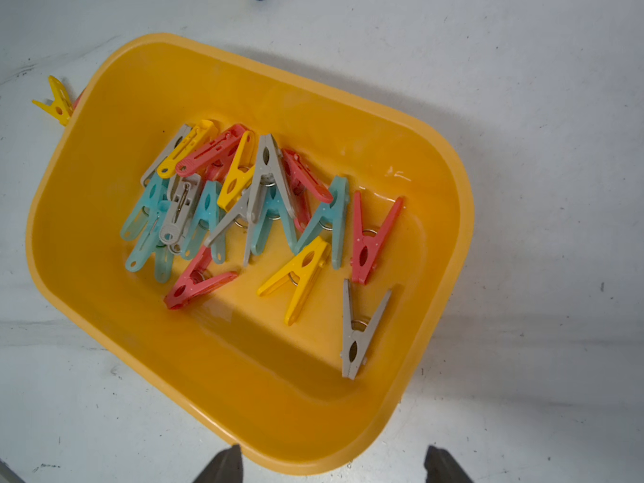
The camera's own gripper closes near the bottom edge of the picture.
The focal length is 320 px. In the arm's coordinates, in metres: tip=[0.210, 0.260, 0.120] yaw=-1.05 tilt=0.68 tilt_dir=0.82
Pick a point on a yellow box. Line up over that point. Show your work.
Yellow box: pixel (251, 373)
Going straight down, the gripper lands at: (361, 430)
Gap right in the picture ≈ -0.081 m
Gap up in the picture ≈ 0.017 m
Picture right, in the arm's axes = (cos(yaw), sin(yaw)) = (cos(-1.05), sin(-1.05)) = (0.498, -0.867)
Picture up, in the arm's axes = (-sin(yaw), cos(yaw)) = (0.867, 0.498)
Move = gap right × picture right + gap up × picture up = -0.081 × (0.498, -0.867) + 0.017 × (0.867, 0.498) = (-0.026, 0.079) m
Target = tip + move = (0.210, 0.260) + (-0.026, 0.079) = (0.184, 0.339) m
Distance to move = √((-0.026)² + 0.079²) = 0.083 m
Lined up before the move (within 0.02 m)? 0.083 ≥ 0.02, so no
